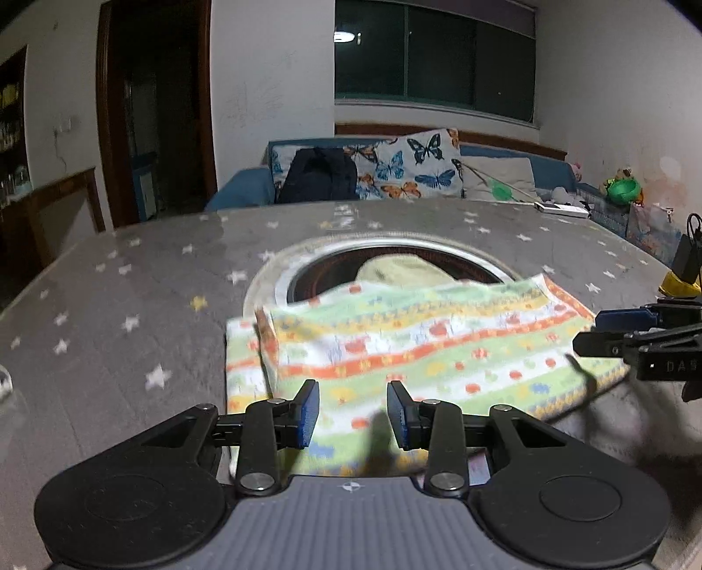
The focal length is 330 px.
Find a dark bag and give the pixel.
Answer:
(320, 176)

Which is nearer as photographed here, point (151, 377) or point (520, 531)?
point (520, 531)

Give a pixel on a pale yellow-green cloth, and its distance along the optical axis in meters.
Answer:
(404, 270), 0.319 meters

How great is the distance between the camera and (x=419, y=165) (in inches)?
69.40

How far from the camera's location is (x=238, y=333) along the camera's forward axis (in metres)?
0.241

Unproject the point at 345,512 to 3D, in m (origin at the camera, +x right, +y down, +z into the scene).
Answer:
(-0.001, 0.037, 0.051)

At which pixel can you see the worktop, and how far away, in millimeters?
(132,281), 339 millimeters

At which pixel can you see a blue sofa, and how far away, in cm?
[246,189], 127.6 cm

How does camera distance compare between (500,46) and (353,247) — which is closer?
(353,247)

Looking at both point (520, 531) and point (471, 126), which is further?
point (471, 126)

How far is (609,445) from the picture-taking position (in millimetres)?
155

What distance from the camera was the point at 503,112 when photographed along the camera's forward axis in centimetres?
245.6

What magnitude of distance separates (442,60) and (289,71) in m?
1.502

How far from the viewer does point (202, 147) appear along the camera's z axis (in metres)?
1.734

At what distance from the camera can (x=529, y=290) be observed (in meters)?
0.295

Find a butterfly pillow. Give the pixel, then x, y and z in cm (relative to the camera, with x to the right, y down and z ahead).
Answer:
[417,167], at (37.7, -82.8, 176.3)

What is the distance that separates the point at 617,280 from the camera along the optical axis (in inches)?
14.21

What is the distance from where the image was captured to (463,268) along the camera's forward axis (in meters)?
0.375

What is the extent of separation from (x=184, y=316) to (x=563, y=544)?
0.313 m

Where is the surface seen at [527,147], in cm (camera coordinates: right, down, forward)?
(144.7, -133.8, 219.2)

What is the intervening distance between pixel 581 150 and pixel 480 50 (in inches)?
50.60

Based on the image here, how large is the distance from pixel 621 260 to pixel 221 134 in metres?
2.083
